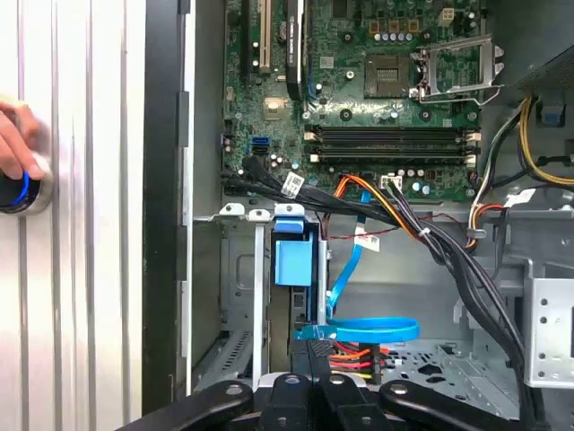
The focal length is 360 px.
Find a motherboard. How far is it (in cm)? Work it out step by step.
Location: (329, 76)
Edge pixels: (224, 97), (473, 101)
Size in the image = √((473 − 224)² + (101 − 97)²) = 249 px
Actual size ≈ 23.7 cm
Distance = focal length × actual size / size in the image = 360 × 23.7 / 249 = 34.3 cm
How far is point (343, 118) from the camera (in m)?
0.342
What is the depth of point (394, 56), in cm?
33.7
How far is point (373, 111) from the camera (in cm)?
34.1
